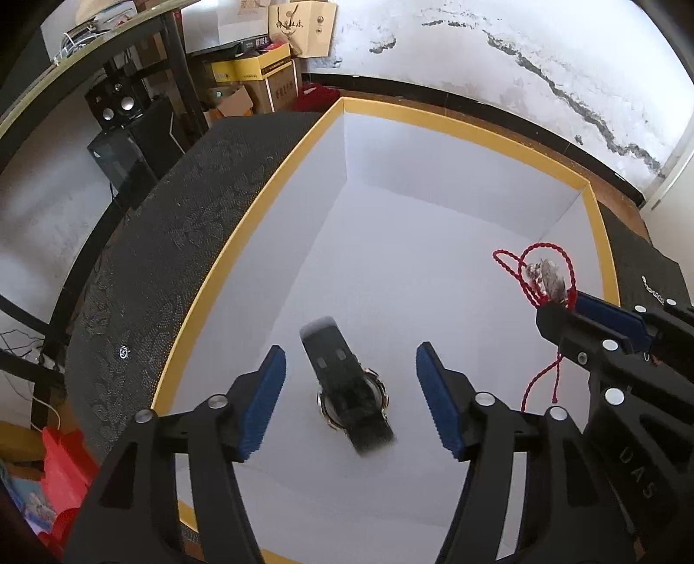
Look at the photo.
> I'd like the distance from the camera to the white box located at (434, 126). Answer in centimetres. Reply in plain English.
From the lens, the white box located at (434, 126) is about 18.7 centimetres away.
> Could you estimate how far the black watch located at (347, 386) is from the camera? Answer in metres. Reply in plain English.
From where the picture was taken, the black watch located at (347, 386) is about 0.134 metres away.
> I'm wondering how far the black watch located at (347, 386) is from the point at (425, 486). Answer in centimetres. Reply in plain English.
Measured in 3D, the distance from the point at (425, 486) to the black watch located at (347, 386) is 11.9 centimetres.
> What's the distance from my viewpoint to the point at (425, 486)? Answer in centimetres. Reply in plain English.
The point at (425, 486) lies at roughly 15.2 centimetres from the camera.
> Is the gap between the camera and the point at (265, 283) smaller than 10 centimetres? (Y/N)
N
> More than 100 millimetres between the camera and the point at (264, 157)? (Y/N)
Y
